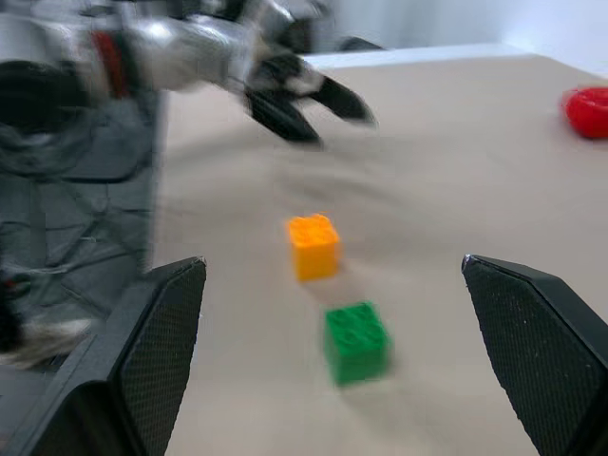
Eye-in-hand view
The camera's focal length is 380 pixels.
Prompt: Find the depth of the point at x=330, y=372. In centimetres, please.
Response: About 22.1 centimetres.

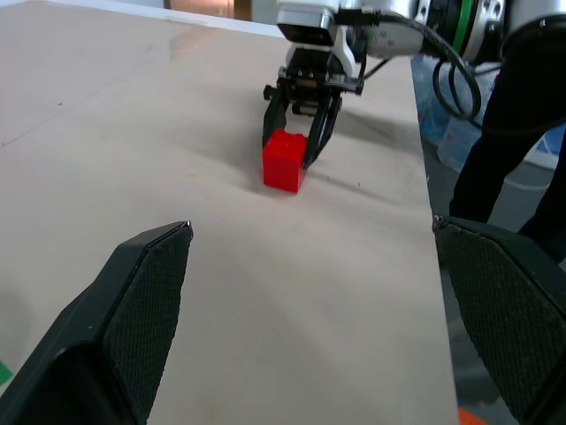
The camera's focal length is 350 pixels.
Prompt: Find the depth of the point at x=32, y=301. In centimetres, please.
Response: About 20.8 centimetres.

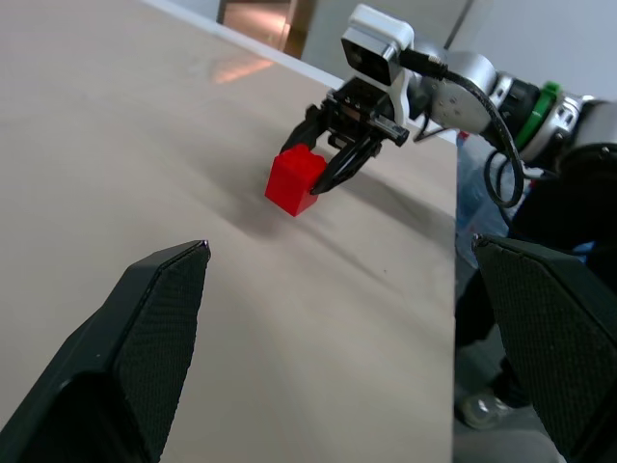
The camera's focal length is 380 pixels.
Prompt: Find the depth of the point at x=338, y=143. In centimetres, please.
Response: About 34.6 centimetres.

